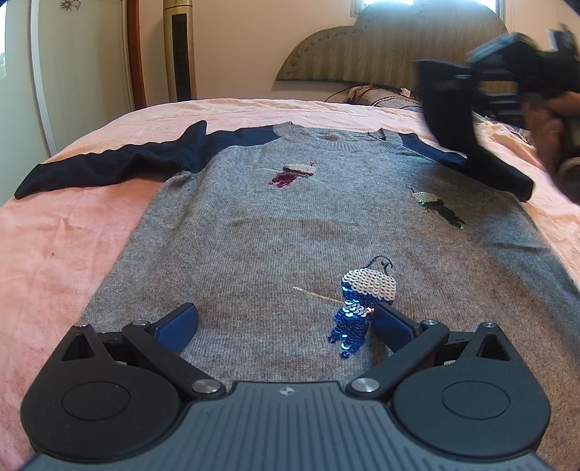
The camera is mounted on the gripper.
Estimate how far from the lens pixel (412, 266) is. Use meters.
0.16 m.
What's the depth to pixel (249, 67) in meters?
1.16 m.
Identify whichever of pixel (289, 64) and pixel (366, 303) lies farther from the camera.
Pixel (289, 64).
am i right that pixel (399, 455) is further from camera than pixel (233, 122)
Nope.
